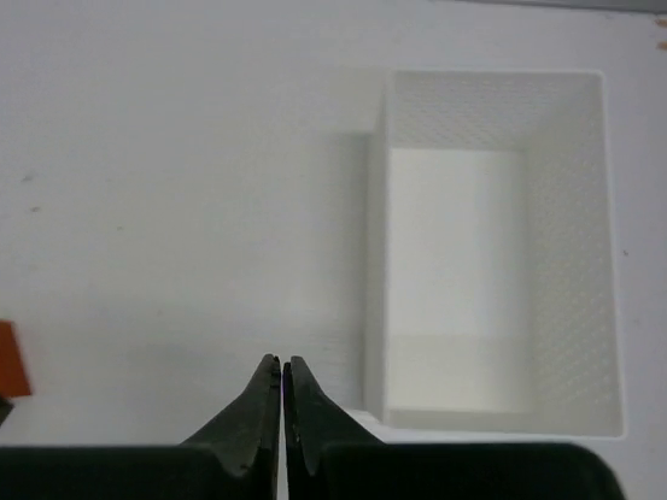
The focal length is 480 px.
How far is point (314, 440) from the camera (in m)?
0.08
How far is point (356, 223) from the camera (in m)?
0.35
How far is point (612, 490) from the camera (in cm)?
3.2
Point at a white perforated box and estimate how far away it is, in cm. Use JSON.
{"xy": [491, 306], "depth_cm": 33.8}
